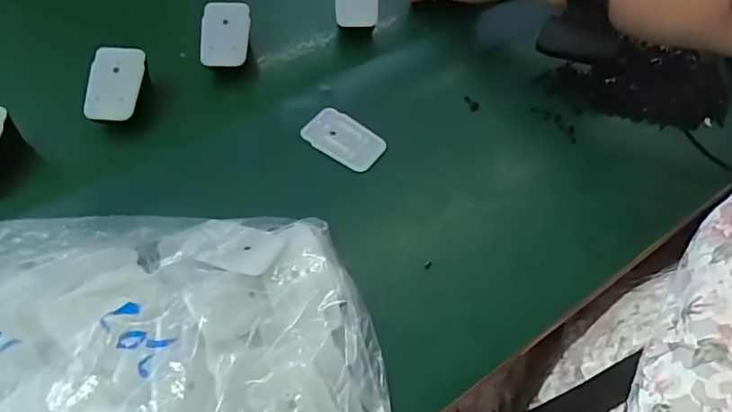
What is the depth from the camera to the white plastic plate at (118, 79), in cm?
43.5
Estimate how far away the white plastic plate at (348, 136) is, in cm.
45.1
